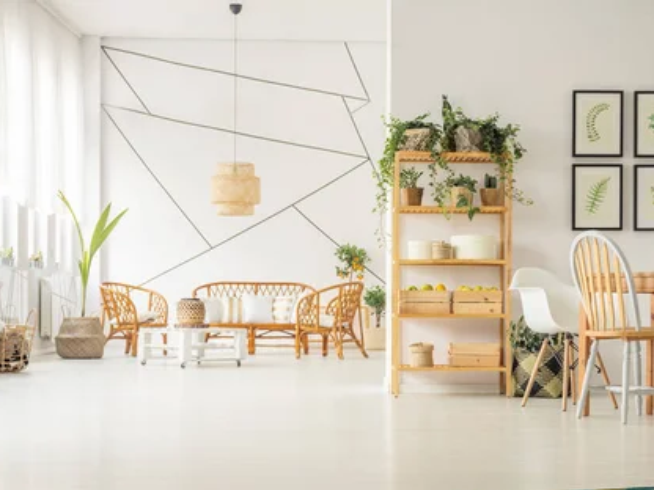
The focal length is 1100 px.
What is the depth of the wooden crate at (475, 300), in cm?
626.6
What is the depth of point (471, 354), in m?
6.23
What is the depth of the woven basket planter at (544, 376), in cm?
617.6
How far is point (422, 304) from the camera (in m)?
6.24
